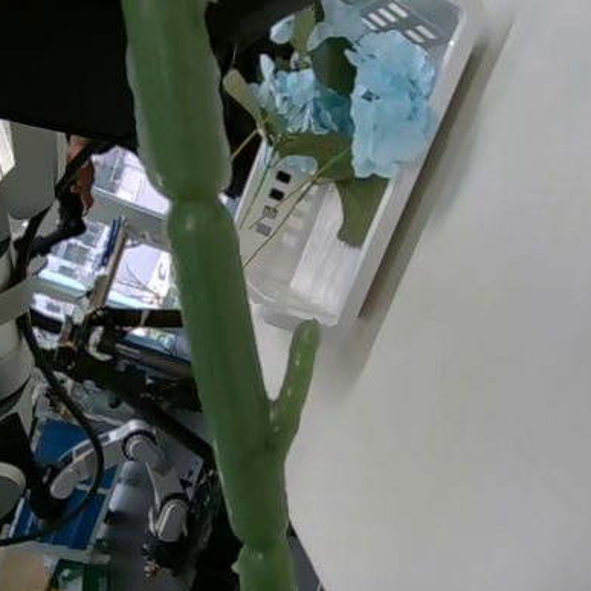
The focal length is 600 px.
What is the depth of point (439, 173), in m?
0.597
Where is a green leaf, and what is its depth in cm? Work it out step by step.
Position in the image: (330, 63)
Endpoints: (315, 71), (352, 64)
Apparent size = √((352 - 315)² + (71 - 64)²) = 38 px
Real size ≈ 3.8 cm
Distance from the camera = focal length × real size / apparent size = 600 × 3.8 / 38 = 60.0 cm
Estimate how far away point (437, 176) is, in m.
0.598
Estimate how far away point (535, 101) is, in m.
0.493
